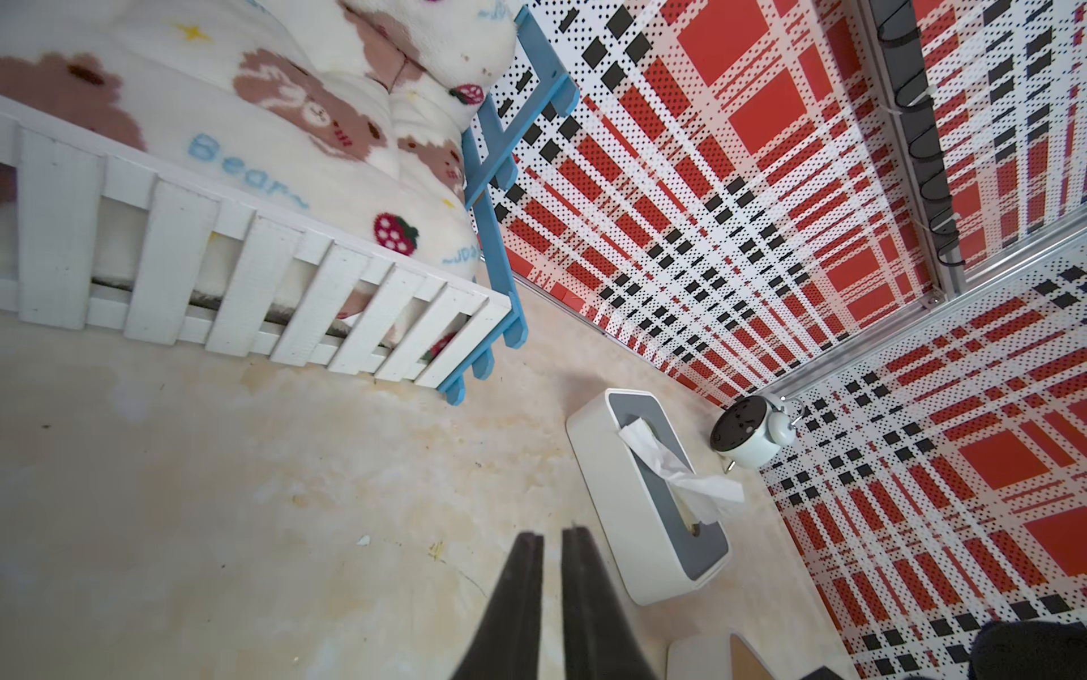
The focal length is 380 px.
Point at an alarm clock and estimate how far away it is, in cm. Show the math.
Position in the image: (756, 428)
Edge pixels: (737, 401), (777, 452)
Apparent span = √((777 − 737)² + (452 − 401)²) = 65 px
Actual span ≈ 10.6 cm
Depth = focal length × actual span ÷ apparent span = 380 × 10.6 ÷ 65 = 62.0 cm
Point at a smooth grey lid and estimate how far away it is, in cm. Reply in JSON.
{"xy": [704, 548], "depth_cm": 36.1}
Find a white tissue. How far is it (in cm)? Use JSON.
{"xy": [707, 492], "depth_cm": 33.6}
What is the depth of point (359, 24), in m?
0.31
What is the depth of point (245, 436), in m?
0.21
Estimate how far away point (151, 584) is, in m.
0.16
